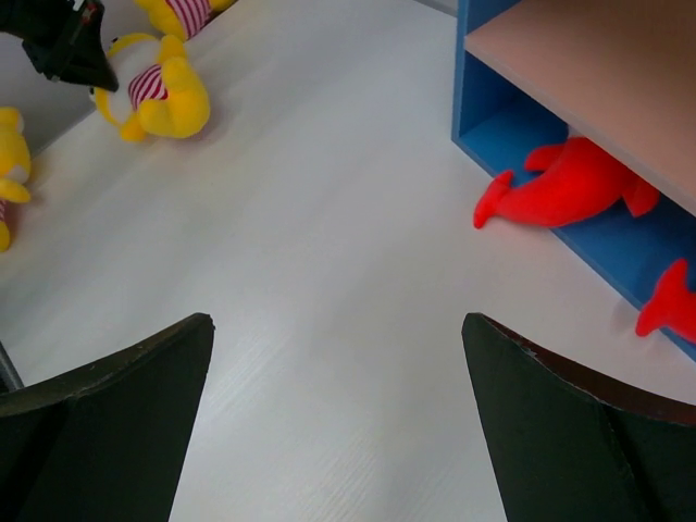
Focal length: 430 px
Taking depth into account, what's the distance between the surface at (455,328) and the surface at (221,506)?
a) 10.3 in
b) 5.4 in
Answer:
a
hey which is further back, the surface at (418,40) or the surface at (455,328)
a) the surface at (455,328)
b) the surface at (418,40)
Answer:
b
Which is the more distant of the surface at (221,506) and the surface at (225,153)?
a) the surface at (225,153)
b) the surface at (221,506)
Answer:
a
